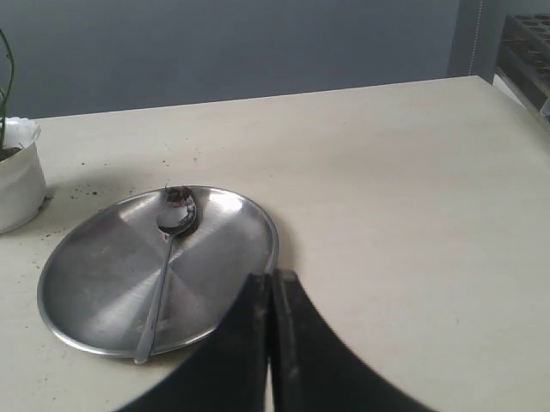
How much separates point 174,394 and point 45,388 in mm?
292

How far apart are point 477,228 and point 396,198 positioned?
80mm

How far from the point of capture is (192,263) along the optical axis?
1.240 ft

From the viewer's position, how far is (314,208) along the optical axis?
43.5 centimetres

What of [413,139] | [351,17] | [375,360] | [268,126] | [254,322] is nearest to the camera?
[254,322]

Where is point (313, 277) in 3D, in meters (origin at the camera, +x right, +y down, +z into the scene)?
(0.033, 0.077, 0.358)

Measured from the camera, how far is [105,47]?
34.71 inches

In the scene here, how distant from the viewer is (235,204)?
1.390 feet

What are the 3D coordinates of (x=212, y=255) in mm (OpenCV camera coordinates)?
(-55, 62, 382)

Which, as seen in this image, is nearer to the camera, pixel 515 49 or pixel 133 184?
pixel 133 184

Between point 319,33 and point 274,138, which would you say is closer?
point 274,138

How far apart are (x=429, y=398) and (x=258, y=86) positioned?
2.608ft

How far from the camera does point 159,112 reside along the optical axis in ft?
2.145

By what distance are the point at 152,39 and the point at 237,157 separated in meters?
0.493

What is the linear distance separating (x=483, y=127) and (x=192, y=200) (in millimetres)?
377

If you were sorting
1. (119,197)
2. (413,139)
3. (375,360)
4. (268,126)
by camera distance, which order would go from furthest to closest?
(268,126) > (413,139) > (119,197) > (375,360)

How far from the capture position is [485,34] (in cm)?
87.4

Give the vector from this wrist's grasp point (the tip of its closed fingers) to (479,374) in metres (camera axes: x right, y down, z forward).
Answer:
(0.135, 0.091, 0.160)

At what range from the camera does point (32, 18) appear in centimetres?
83.5

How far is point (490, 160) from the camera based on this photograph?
1.577ft

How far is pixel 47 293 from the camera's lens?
341 mm

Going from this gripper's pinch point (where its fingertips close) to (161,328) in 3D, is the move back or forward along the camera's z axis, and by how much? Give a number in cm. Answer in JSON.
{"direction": "forward", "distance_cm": 19.9}

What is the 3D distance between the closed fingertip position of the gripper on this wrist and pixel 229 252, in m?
0.266

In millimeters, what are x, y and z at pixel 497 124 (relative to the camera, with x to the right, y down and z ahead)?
(286, -81, 548)

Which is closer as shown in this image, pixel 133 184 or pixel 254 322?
pixel 254 322

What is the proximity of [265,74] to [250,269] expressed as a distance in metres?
0.674

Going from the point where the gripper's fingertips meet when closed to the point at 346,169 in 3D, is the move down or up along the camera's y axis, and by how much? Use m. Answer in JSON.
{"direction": "up", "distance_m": 0.052}
